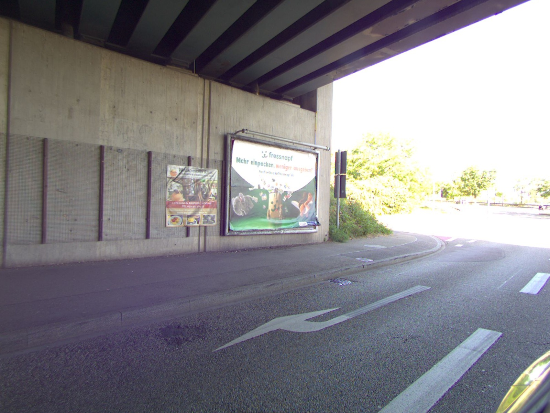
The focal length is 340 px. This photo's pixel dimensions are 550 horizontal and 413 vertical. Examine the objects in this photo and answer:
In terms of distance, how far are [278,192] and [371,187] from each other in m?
41.4

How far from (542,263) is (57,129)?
41.3ft

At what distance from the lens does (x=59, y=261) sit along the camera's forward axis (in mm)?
6730

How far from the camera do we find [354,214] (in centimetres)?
1700

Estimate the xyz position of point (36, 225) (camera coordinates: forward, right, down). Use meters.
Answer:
(6.45, -4.64, 0.36)

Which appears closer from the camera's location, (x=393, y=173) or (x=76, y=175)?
(x=76, y=175)

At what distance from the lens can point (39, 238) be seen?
648 centimetres

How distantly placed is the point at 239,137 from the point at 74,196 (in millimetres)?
4479

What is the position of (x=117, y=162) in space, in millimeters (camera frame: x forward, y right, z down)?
(7464, -3528, -952)

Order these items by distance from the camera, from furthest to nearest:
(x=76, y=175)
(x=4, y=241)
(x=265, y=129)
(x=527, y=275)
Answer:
(x=265, y=129)
(x=527, y=275)
(x=76, y=175)
(x=4, y=241)

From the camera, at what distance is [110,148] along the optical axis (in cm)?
735

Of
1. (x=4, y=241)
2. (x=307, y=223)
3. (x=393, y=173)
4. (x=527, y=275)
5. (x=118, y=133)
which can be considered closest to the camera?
(x=4, y=241)

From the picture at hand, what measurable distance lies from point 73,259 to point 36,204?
1.27 meters

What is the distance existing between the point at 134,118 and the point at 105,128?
0.70m

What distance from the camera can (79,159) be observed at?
6951 mm

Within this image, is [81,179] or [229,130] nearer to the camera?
[81,179]

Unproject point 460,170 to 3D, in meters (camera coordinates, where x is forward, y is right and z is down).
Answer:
(61.89, 32.77, -6.21)

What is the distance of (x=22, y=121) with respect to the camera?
626cm

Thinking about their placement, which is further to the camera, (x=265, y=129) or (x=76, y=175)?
(x=265, y=129)

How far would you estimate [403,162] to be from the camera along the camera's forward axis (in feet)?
186

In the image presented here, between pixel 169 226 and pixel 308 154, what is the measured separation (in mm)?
5332

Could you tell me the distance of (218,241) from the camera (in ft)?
30.6

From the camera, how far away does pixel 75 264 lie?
663cm
